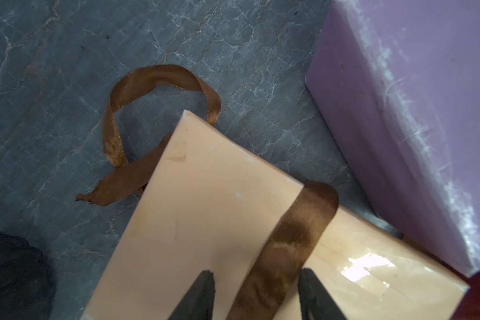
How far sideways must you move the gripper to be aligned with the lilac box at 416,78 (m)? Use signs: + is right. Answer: +0.069
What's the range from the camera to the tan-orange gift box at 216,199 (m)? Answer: 0.102
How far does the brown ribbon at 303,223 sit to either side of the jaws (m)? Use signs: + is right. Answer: +0.025
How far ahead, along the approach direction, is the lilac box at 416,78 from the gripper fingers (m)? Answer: 0.028
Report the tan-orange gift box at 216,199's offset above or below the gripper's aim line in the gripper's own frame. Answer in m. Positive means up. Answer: +0.030
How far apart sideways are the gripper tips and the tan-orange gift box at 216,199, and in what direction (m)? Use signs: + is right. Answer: -0.019
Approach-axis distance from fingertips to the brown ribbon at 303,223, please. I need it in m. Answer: 0.012
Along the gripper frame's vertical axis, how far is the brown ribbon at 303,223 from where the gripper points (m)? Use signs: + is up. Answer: +0.024
